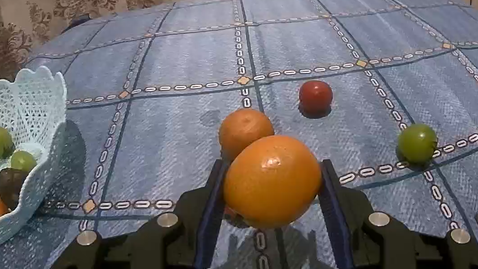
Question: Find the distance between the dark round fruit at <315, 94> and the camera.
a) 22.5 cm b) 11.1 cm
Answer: a

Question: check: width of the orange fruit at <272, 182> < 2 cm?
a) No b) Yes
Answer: a

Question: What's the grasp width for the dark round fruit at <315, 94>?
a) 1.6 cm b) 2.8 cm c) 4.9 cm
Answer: b

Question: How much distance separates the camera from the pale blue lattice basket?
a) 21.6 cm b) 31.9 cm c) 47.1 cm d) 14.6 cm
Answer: a

